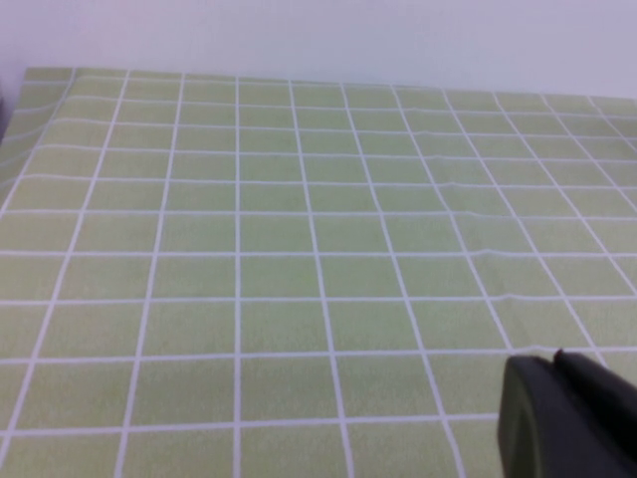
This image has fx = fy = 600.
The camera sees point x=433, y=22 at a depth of 21.8 in.
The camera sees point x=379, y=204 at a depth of 16.9 in.
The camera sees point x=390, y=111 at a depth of 21.6 in.
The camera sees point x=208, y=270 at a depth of 14.1 in.
